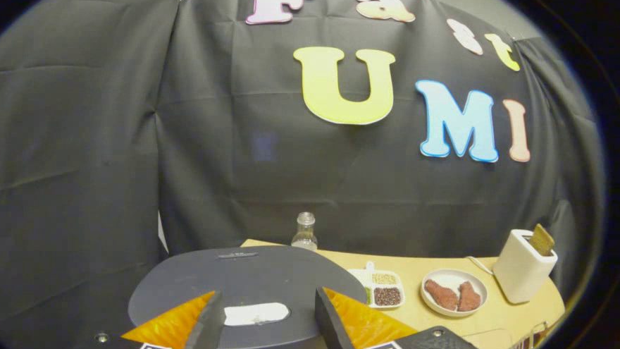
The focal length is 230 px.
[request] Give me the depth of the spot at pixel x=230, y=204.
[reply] 76.4 centimeters
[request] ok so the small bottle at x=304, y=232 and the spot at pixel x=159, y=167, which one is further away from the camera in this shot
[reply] the spot at pixel x=159, y=167
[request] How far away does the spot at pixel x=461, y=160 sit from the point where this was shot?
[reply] 70.1 centimeters
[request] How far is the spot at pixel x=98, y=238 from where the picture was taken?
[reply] 43.8 centimeters
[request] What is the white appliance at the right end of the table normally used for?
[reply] Toasting bread
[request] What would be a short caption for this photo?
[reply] Gripper facing a food-laden table
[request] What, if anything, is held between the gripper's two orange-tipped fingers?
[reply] Nothing clearly held
